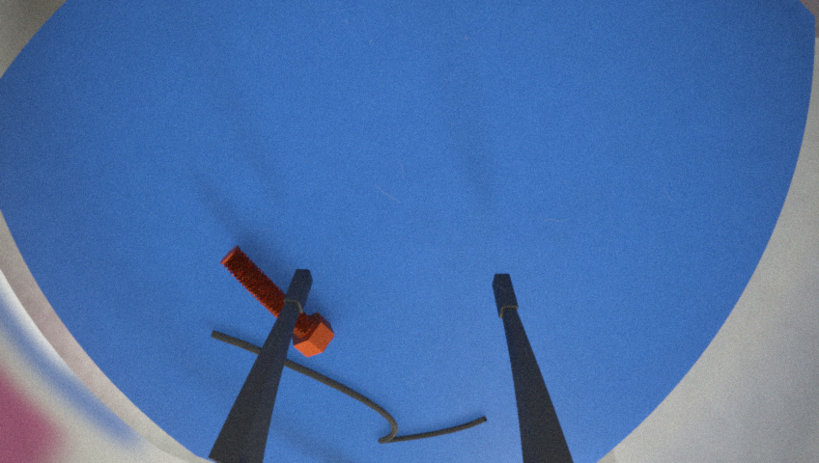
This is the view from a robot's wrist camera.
Q: if the hand moves 2.8 centimeters straight ahead, does it still fall short of pixel 532,280
A: nope
Q: How far does the arm still need to advance before the fingertips are even with pixel 360,131? Answer in a sentence.
A: Counting only the direction the gripper points, pixel 360,131 is ahead of the jaw tips by 2.3 centimeters.
Q: How far ahead of your fingertips is pixel 590,72, counting only the way the gripper faces? Answer in a sentence.
A: Pixel 590,72 lies ahead of the gripper tips, along the gripper axis, by 2.6 centimeters.
Q: Right or left: which way to slide the gripper toward the bolt? Answer in a sentence.
A: Relative to the gripper, the bolt is on the left.
Q: How far does pixel 532,280 sit to either side of the jaws? Answer in a sentence.
A: Measured sideways from the fingers, the position of pixel 532,280 is 7.8 centimeters to the right.
Q: Distance of the bolt from the lens? Answer in a sentence.
A: The estimated depth of the bolt from the camera is 17.4 centimeters.
Q: Please say if pixel 590,72 is on the left or right of the tool. Tell me briefly.
A: Relative to the gripper, pixel 590,72 is on the right.
Q: How far sideways must you move the gripper to be aligned with pixel 360,131? Answer in a sentence.
A: Measured sideways from the fingers, the position of pixel 360,131 is 1.9 centimeters to the left.
